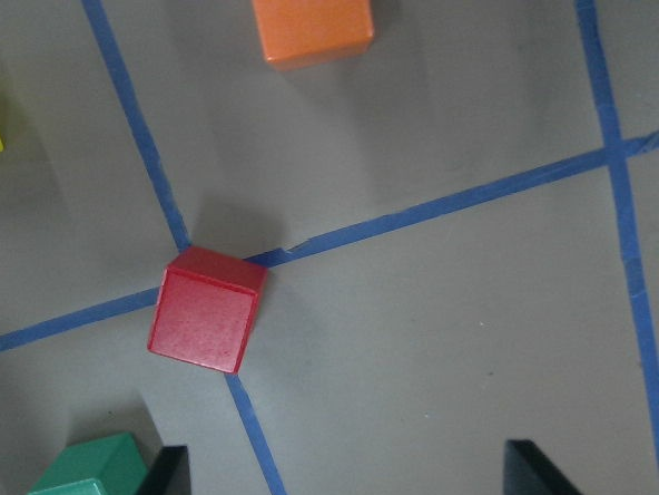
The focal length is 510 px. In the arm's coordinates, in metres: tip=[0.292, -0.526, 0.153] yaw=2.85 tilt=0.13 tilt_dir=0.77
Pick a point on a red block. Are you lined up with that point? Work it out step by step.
Red block: pixel (209, 292)
Spot straight below the gripper: (341, 313)
Error right in the image ≈ -0.066 m
Error up in the image ≈ 0.027 m
Image right, in the arm's axes = (cos(yaw), sin(yaw)) = (cos(2.85), sin(2.85)) = (-0.958, 0.287)
Image up, in the arm's axes = (-sin(yaw), cos(yaw)) = (-0.287, -0.958)
Move = error right × image right + error up × image up = -0.066 × (-0.958, 0.287) + 0.027 × (-0.287, -0.958) = (0.055, -0.045) m
Goal = tip + move = (0.292, -0.526) + (0.055, -0.045) = (0.347, -0.571) m
Length of the move = √(0.055² + (-0.045)²) = 0.071 m
Lined up (within 0.02 m)? 0.071 ≥ 0.02, so no
